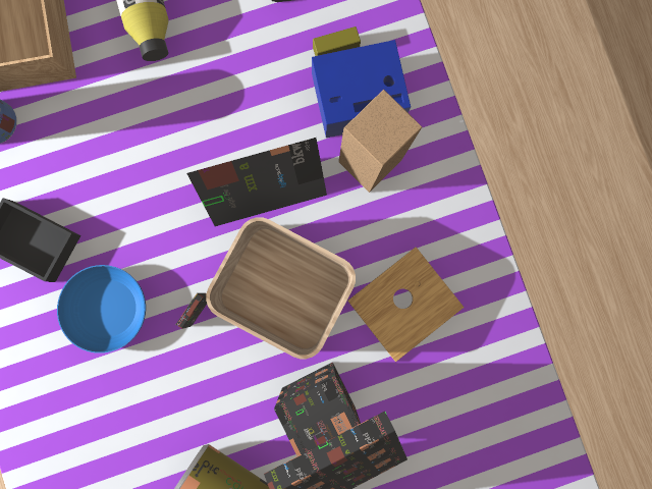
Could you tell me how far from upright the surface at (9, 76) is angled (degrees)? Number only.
0
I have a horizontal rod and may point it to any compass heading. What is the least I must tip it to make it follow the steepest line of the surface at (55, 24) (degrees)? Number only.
90
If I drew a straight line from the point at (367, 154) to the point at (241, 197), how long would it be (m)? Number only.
0.167
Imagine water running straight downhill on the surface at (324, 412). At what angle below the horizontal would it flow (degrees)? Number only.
0
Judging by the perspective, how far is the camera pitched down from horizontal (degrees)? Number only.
85
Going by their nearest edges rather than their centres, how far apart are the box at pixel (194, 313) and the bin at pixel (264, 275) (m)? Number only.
0.009
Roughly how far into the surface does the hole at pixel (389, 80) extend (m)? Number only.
0.022
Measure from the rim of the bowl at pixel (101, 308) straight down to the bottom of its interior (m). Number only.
0.021
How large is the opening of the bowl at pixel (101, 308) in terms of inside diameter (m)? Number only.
0.094
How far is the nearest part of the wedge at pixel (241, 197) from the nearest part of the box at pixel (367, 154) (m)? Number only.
0.024
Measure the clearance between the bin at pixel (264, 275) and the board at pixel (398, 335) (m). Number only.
0.004
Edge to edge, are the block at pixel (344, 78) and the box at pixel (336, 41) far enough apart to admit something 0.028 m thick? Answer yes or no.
No.
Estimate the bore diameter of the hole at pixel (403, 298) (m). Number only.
0.023
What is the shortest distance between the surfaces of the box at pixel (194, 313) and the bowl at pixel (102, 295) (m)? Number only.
0.041
